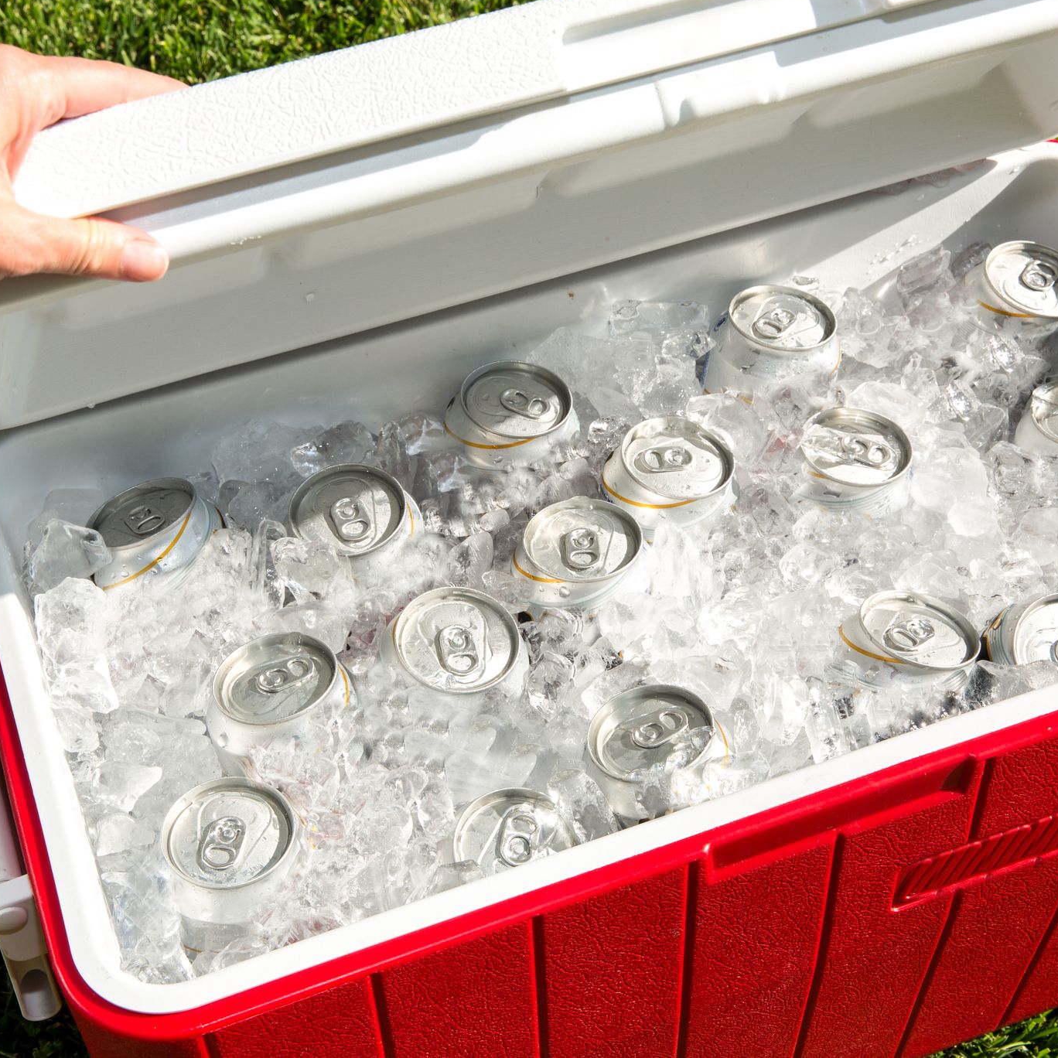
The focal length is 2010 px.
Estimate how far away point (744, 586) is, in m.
0.911
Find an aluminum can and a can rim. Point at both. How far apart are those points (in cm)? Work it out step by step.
Aluminum can: at (229, 857), depth ≈ 79.0 cm
Can rim: at (233, 788), depth ≈ 81.0 cm
Offset in the image plane ≈ 2.4 cm
Depth offset = 81.0 - 79.0 = 2.0 cm
Distance = √(offset in the image plane² + depth offset²) = √(2.4² + 2.0²) = 3.1 cm
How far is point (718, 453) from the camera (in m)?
0.927
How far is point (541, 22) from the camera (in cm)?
76.4
